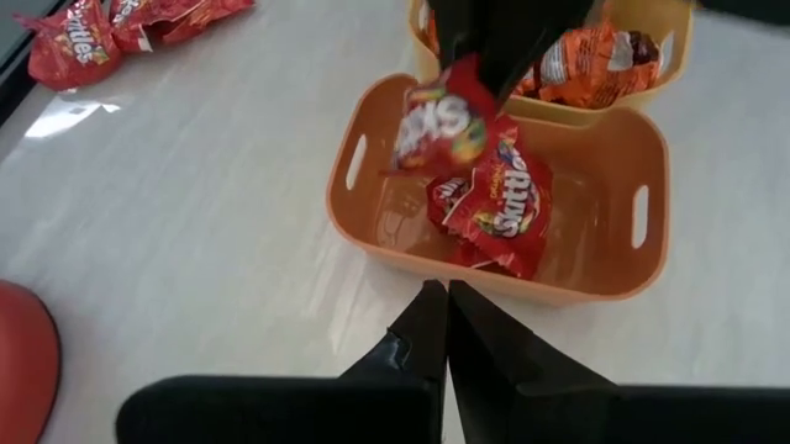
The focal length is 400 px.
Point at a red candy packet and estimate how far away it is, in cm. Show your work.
Position in the image: (75, 54)
Edges: (31, 56), (110, 35)
Span in the image = √((110 - 31)² + (56 - 35)²) = 82 px
Actual span ≈ 6.2 cm
Depth = focal length × actual span / span in the image = 400 × 6.2 / 82 = 30.2 cm
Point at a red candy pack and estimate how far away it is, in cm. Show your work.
Position in the image: (500, 215)
Edges: (472, 176), (550, 216)
Span in the image = √((550 - 472)² + (216 - 176)²) = 88 px
Actual span ≈ 4.8 cm
Depth = focal length × actual span / span in the image = 400 × 4.8 / 88 = 21.8 cm
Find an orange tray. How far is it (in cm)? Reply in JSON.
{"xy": [607, 160], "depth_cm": 22.2}
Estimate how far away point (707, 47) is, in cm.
28.2
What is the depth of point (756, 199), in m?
0.24
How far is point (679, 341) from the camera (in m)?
0.21
